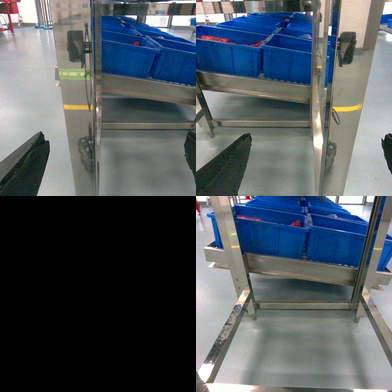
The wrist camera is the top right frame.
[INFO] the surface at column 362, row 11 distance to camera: 14 cm
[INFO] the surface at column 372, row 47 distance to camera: 16 cm
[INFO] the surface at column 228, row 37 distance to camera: 111 cm
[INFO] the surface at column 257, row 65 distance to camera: 86 cm
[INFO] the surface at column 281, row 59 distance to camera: 84 cm
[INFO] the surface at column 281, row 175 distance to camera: 71 cm
